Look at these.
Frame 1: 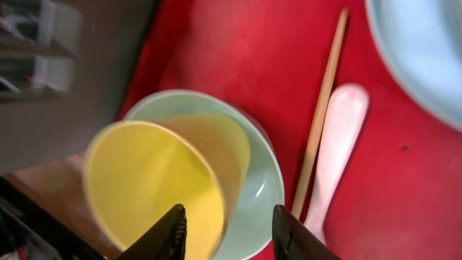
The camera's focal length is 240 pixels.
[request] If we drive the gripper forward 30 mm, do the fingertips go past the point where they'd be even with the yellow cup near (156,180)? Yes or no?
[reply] No.
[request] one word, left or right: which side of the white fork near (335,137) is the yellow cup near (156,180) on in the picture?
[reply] Left.
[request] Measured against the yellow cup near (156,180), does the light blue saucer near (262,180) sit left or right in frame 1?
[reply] Right.
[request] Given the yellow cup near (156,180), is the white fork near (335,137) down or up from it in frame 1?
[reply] Up.
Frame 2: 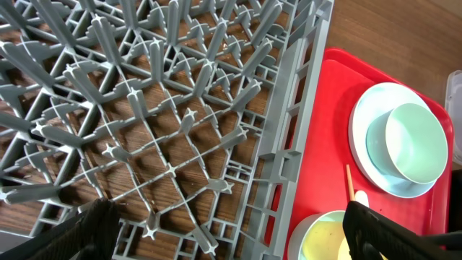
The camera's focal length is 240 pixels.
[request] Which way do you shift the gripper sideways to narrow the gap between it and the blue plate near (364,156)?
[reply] Right.
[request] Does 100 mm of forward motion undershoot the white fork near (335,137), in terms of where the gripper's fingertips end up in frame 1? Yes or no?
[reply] No.
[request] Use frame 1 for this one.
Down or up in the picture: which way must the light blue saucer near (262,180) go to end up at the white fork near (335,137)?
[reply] Up.
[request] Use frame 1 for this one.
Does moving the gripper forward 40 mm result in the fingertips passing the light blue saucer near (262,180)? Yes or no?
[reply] No.
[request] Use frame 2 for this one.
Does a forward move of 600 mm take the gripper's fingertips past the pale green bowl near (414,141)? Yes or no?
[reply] Yes.
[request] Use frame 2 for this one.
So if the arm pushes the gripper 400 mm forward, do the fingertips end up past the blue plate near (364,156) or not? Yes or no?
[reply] Yes.
